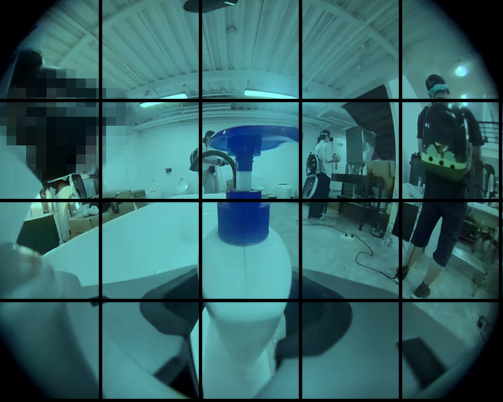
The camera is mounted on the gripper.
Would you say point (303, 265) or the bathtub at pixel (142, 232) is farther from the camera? point (303, 265)
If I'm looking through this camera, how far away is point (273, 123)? 11.4 feet
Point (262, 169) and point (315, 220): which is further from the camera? point (262, 169)
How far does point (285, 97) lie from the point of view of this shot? 7.3 feet
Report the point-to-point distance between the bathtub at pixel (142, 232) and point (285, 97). 10.8 feet
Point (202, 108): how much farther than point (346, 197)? 1.5 feet
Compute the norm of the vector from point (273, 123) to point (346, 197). 9.5 feet
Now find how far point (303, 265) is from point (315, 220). 4.3 feet
